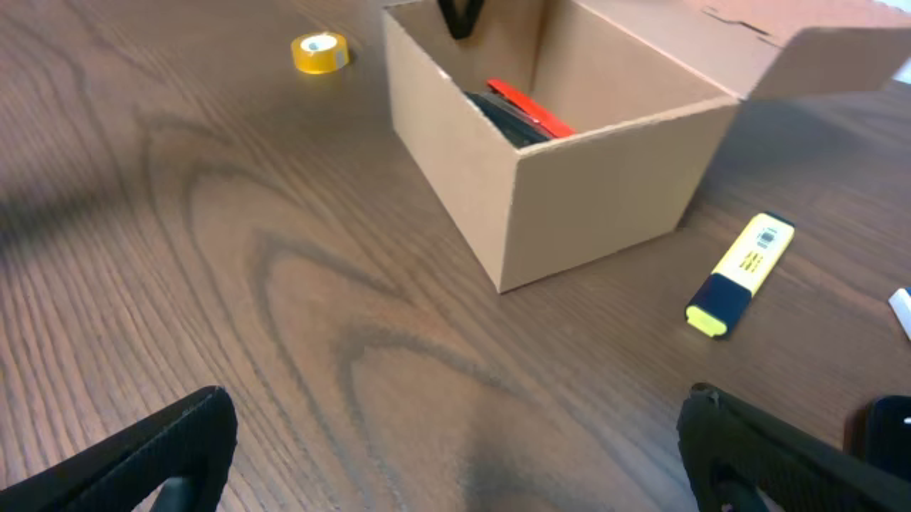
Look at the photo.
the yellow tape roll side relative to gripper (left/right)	Left
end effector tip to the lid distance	11 inches
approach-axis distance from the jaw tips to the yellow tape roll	17 inches
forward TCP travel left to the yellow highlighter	6 inches
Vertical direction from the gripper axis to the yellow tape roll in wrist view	Up
